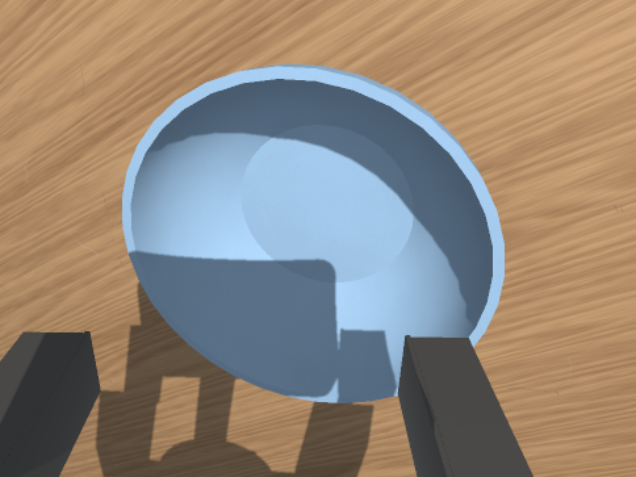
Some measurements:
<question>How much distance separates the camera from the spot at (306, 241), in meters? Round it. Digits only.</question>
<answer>0.19</answer>
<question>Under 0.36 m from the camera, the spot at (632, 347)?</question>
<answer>Yes</answer>
